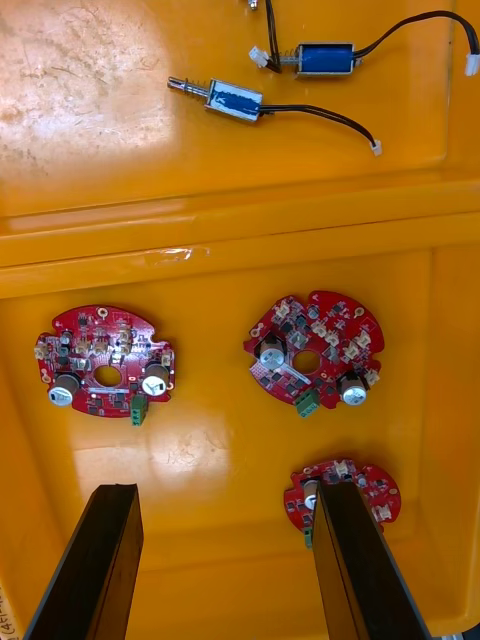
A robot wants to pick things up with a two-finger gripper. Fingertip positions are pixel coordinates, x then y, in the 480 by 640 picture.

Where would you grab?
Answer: [[194, 47], [273, 151]]

